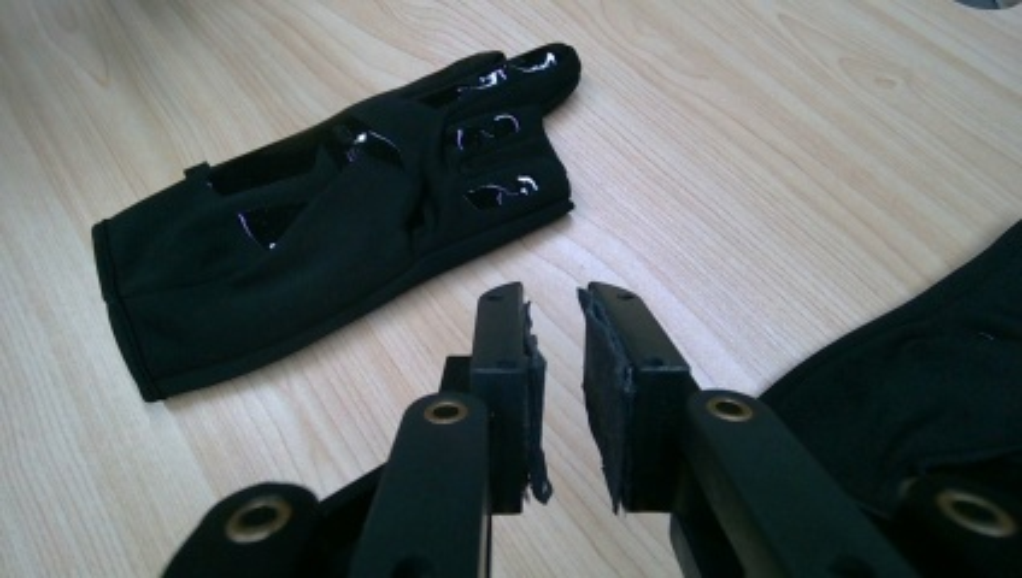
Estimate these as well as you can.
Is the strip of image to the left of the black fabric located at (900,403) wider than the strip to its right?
Yes

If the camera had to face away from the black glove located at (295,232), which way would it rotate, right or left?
Right

